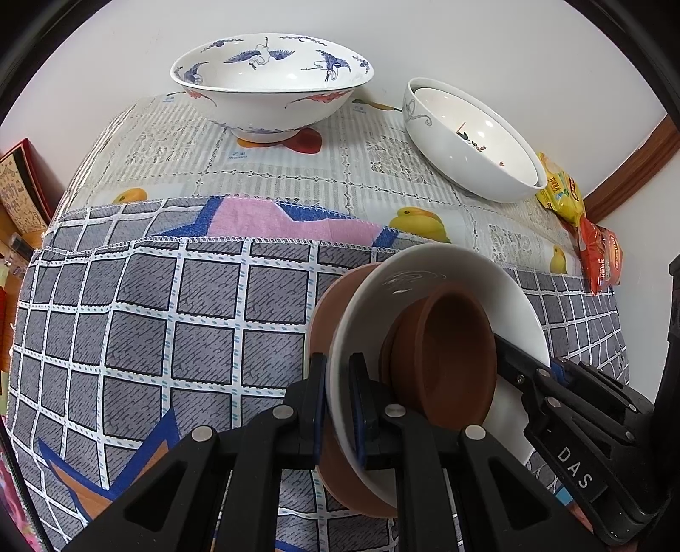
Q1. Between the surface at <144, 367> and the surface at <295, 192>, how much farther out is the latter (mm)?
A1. ~80 mm

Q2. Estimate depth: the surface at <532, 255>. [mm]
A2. ~243 mm

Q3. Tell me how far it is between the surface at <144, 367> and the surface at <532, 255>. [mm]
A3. ~374 mm

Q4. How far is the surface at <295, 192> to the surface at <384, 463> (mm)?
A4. ~191 mm

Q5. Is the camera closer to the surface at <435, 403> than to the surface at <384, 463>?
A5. no

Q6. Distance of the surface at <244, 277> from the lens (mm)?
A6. ~151 mm

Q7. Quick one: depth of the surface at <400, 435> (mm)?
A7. ~70 mm

